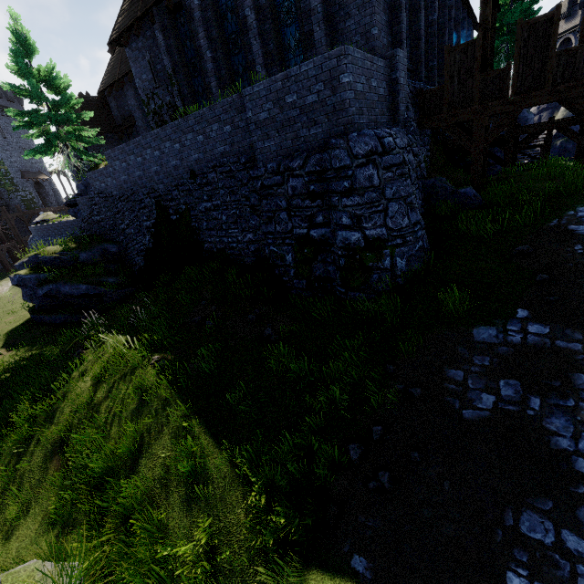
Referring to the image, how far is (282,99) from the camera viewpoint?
8445 mm

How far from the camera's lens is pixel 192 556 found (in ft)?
14.6

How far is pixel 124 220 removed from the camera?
640 inches

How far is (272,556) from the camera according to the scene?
14.9ft

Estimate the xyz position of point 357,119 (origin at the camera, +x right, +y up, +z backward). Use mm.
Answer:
(1753, 4645, -7844)

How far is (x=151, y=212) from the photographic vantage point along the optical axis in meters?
14.5

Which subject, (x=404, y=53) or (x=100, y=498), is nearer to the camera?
(x=100, y=498)

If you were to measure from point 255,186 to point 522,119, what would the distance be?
28.5 meters

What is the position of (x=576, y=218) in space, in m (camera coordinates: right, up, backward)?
(7.07, 1.83, -7.26)

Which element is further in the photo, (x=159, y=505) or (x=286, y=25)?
(x=286, y=25)

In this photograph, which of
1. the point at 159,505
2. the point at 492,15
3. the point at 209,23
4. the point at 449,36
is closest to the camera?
the point at 159,505

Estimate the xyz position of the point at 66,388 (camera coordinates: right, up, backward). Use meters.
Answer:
(-6.37, -2.71, -8.23)

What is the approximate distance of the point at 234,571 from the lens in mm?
4434

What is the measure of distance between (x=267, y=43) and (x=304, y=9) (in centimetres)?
197

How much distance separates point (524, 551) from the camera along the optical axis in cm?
353

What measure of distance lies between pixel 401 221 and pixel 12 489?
10636mm

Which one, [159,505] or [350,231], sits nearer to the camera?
[159,505]

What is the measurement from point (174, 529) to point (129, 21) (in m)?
22.6

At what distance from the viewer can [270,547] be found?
4.61m

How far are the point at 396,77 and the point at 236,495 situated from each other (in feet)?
40.1

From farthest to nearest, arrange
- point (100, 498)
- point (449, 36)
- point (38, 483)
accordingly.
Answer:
point (449, 36)
point (38, 483)
point (100, 498)

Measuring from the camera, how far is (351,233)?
7.88 metres

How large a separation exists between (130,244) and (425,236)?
1537 cm
